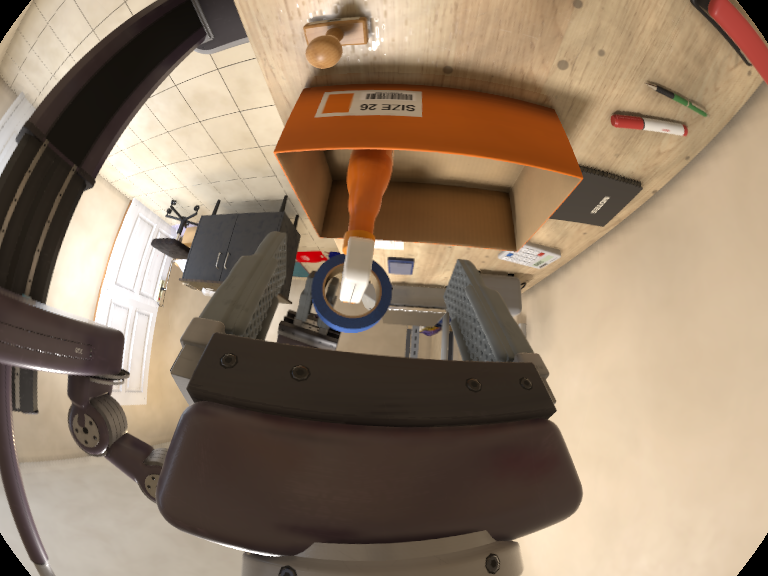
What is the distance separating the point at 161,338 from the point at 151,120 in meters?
2.490

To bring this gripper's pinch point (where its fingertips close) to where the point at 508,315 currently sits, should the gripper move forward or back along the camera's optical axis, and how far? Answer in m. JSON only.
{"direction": "back", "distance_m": 0.040}

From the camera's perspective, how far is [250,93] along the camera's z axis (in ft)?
3.328

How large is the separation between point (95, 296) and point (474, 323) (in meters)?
3.047

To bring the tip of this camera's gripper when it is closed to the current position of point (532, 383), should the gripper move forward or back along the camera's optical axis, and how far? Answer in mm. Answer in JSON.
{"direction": "back", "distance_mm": 84}

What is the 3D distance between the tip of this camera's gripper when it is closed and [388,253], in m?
0.589

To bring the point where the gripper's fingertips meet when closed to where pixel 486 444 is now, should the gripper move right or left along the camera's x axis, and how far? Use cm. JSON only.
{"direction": "right", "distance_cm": 3.0}

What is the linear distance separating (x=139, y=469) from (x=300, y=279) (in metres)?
3.913

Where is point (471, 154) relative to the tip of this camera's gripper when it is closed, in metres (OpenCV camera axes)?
(0.086, -0.108, 0.065)

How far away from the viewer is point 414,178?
421mm

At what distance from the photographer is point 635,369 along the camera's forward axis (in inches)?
14.06

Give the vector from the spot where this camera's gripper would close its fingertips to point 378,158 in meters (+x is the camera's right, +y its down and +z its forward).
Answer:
(0.002, -0.127, 0.121)

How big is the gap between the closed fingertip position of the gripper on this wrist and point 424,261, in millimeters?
629

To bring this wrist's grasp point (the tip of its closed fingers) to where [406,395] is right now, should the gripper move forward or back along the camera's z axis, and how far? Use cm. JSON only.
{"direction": "back", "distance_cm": 9.3}

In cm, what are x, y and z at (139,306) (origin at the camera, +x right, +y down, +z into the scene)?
(-250.8, 19.0, 202.5)

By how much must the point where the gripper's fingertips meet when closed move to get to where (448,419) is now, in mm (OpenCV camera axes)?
(22, 42, -97)

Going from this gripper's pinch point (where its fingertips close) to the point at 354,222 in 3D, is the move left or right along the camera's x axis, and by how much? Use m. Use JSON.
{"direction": "left", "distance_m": 0.023}

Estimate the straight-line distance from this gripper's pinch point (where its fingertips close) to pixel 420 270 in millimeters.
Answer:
697

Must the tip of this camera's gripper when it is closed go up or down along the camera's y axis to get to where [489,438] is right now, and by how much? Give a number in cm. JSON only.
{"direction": "down", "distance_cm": 4.6}

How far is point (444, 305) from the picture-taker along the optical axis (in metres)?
0.927
